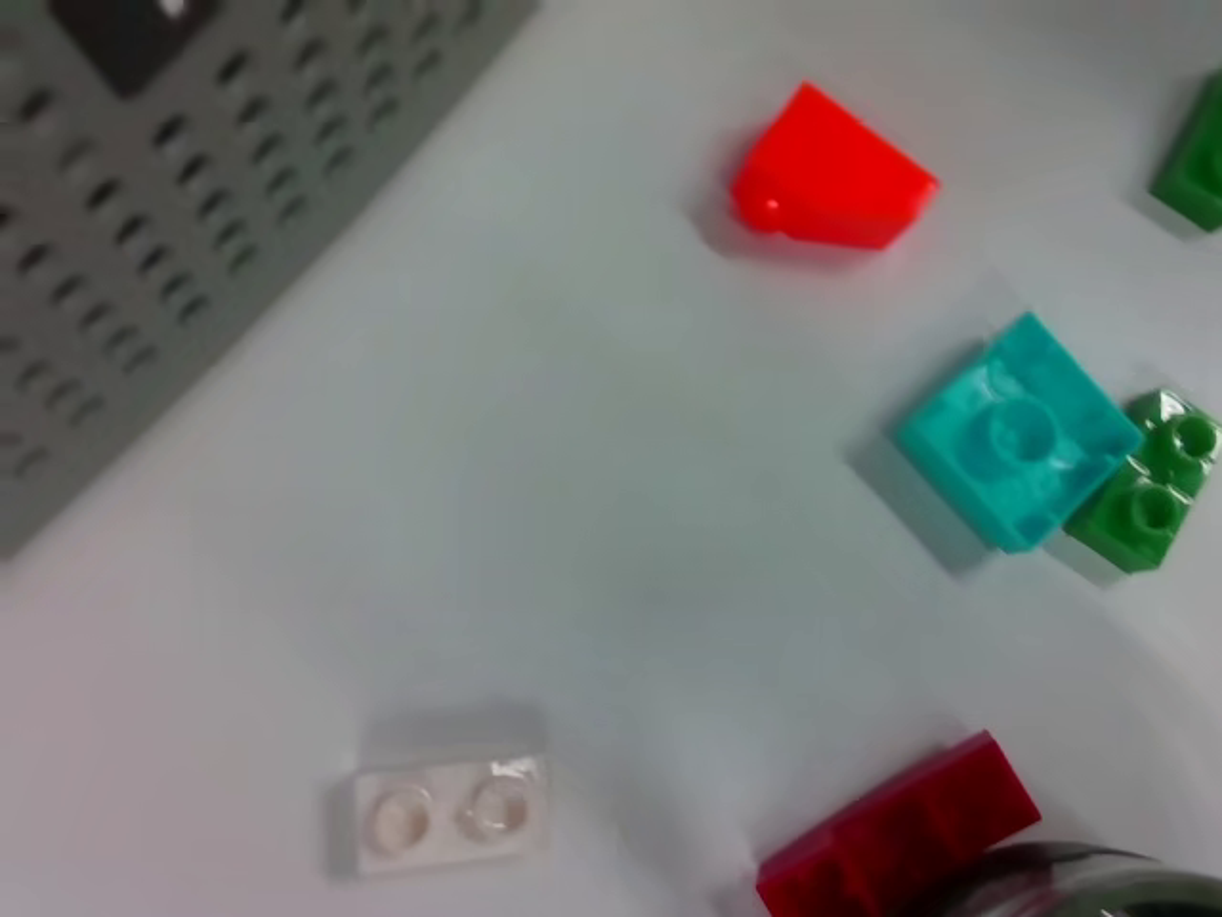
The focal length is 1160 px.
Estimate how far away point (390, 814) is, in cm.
18.9
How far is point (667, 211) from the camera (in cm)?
22.2
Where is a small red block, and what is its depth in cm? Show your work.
Pixel: (821, 180)
Opposite edges: (760, 140), (893, 239)
Size in pixels = sqrt((893 - 760)**2 + (239 - 140)**2) = 166 px
True size ~ 3.1 cm
Distance from the camera = focal length * true size / size in pixels = 1160 * 3.1 / 166 = 21.7 cm
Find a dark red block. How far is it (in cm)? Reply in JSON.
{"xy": [927, 822], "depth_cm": 20.3}
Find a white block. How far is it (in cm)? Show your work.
Pixel: (464, 810)
Opposite edges: (356, 825), (546, 803)
Size in pixels = sqrt((546 - 356)**2 + (825 - 803)**2) = 191 px
True size ~ 3.1 cm
Distance from the camera = focal length * true size / size in pixels = 1160 * 3.1 / 191 = 18.8 cm
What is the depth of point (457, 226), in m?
0.216
